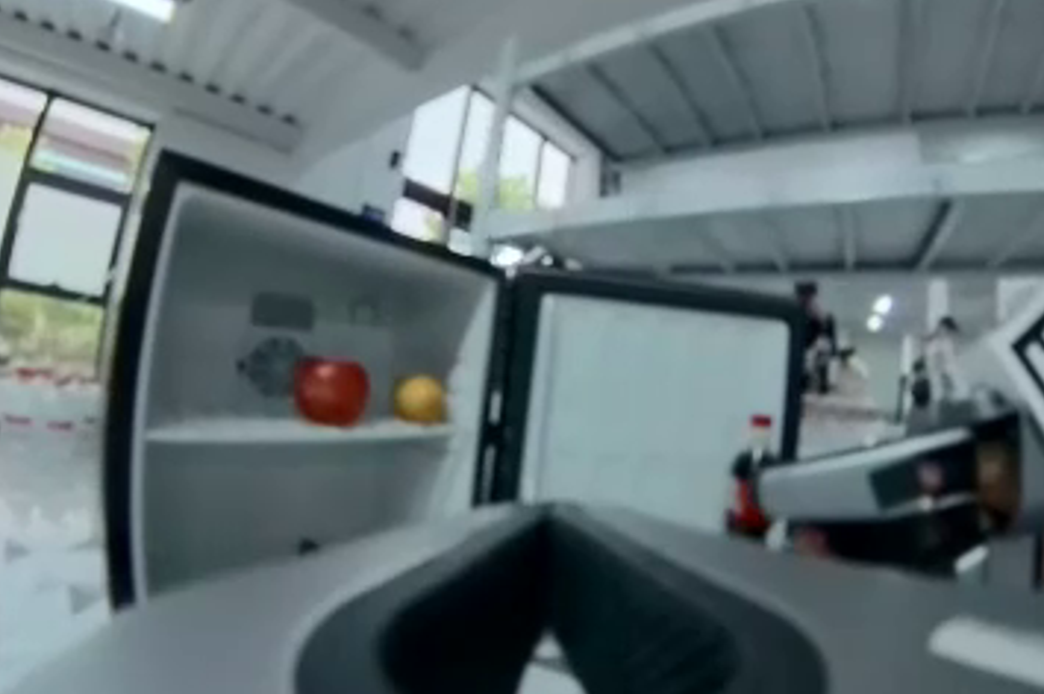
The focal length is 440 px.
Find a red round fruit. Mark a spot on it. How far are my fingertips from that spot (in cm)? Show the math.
Where the fingertips would meet: at (569, 488), depth ≈ 11.0 cm
Red round fruit: at (330, 386), depth ≈ 41.9 cm
Ahead = object depth - fingertip depth = 41.9 - 11.0 = 30.9 cm
Right of the fingertips ≈ -21.9 cm
Down from the fingertips ≈ 5.0 cm
Straight-line distance = sqrt(ahead^2 + right^2 + down^2) = sqrt(30.9^2 + (-21.9)^2 + 5.0^2) = 38.2 cm
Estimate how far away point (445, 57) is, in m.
2.42
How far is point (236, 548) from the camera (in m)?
0.46
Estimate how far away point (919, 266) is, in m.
0.89
